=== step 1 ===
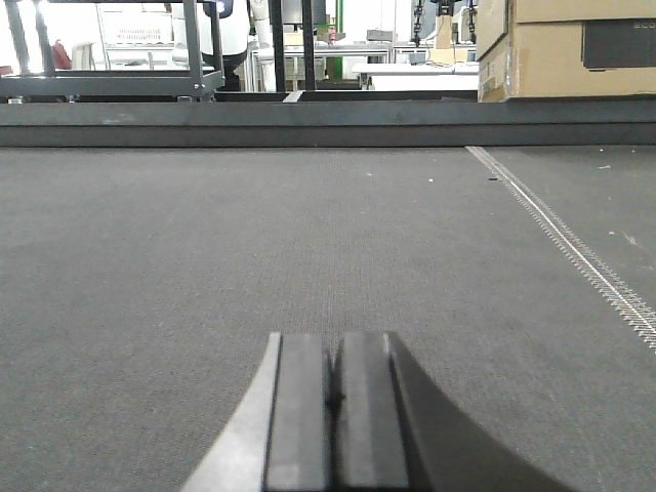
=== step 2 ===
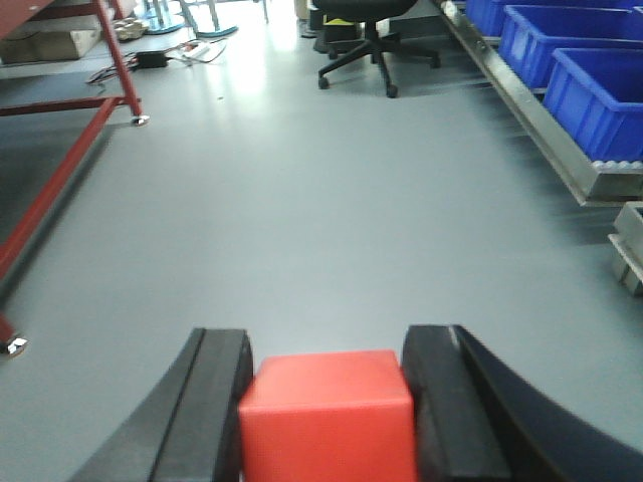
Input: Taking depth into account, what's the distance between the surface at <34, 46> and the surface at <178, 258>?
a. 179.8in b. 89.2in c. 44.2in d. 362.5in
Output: b
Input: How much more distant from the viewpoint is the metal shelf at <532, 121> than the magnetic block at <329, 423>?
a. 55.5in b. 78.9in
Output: a
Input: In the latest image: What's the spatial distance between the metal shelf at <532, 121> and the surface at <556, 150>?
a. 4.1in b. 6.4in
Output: b
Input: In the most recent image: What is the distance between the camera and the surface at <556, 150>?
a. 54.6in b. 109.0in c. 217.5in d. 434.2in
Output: a
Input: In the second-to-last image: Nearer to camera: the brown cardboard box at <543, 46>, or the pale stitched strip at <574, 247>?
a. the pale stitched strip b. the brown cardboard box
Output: a
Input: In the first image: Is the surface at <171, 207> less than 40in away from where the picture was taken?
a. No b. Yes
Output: b
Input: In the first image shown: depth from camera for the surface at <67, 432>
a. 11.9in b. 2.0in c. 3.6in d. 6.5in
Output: a
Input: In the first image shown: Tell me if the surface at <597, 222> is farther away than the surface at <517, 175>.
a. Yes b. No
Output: b
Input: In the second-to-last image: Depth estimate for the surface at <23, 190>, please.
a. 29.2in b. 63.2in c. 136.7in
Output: a
